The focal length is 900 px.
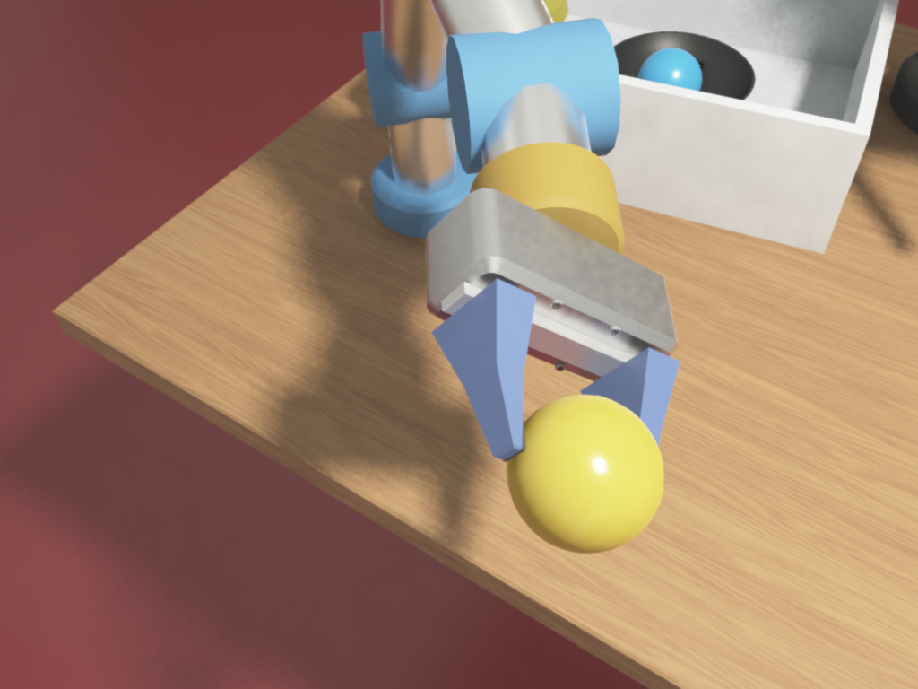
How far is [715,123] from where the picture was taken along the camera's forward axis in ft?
2.345

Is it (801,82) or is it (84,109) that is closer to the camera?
(801,82)

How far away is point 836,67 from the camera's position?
93.8 centimetres

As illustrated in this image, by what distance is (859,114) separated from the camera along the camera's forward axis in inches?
27.13

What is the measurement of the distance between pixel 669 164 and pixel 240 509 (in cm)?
114.5

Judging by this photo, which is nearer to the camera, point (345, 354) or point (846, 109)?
point (345, 354)

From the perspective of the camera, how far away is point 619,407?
1.140ft

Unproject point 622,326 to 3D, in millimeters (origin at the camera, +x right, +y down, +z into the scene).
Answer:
(71, -8, 394)

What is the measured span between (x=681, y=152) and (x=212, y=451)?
1.234 m

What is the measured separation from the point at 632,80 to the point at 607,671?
1.022 meters

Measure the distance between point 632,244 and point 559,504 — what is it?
19.02 inches

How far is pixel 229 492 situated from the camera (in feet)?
5.467

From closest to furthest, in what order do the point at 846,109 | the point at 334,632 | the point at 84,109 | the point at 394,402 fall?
the point at 394,402, the point at 846,109, the point at 334,632, the point at 84,109

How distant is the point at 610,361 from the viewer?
40.4 centimetres

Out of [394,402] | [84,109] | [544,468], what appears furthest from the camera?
[84,109]

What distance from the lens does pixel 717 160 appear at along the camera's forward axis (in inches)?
29.06

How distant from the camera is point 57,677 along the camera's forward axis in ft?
4.747

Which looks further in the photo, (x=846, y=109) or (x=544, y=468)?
(x=846, y=109)

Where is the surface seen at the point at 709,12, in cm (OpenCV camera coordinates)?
(26.5, -35.1, 95.3)

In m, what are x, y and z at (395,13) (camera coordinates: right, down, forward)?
(-0.042, -0.219, 0.597)

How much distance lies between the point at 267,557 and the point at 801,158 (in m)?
1.179

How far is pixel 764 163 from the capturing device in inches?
28.48

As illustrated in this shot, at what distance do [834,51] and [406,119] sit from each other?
19.60 inches
